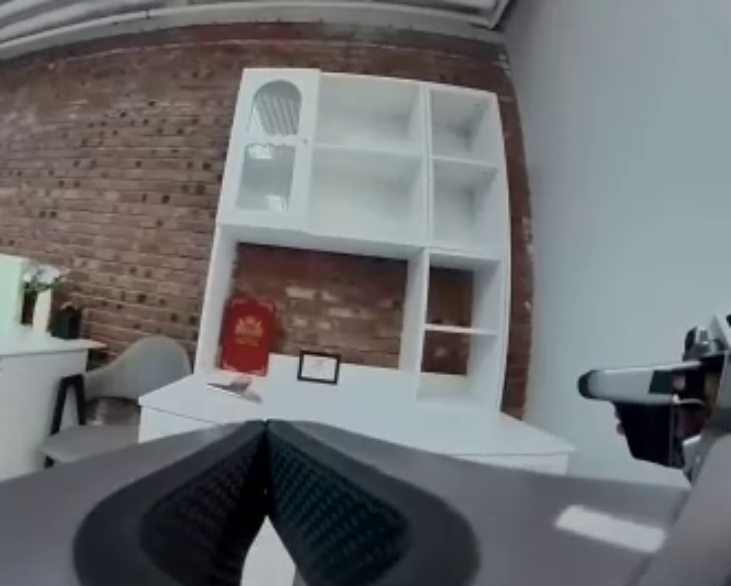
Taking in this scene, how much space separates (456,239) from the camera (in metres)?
1.403

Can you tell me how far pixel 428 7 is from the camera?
1428mm

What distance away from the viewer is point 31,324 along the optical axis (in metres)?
1.052

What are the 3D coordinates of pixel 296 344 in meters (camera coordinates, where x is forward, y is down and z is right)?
(1.334, 0.215, -0.276)

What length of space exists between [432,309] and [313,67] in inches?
51.91

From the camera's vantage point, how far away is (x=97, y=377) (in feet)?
3.354

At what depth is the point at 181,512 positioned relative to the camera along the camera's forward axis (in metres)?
0.061

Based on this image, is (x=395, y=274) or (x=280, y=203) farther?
(x=395, y=274)

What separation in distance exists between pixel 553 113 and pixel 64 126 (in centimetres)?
253.4

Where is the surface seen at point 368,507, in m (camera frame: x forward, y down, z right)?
(0.071, 0.049, 0.003)

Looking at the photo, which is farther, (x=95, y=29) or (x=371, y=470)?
(x=95, y=29)

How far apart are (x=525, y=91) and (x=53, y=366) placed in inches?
98.80

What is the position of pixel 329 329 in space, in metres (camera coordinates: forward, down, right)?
(1.362, 0.150, -0.145)

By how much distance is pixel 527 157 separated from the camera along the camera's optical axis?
1628 millimetres

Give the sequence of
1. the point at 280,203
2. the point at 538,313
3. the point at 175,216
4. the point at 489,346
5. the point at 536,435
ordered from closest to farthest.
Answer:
the point at 536,435, the point at 280,203, the point at 489,346, the point at 175,216, the point at 538,313

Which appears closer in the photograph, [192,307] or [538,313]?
[192,307]

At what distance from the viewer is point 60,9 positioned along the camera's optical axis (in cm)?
97.7

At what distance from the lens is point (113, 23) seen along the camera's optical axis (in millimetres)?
1194

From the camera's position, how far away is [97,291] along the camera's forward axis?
3.927ft

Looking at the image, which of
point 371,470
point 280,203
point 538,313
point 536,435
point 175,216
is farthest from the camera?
point 538,313

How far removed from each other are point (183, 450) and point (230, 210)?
3.490ft

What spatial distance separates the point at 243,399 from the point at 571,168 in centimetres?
151.7

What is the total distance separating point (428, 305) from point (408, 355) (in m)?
0.285
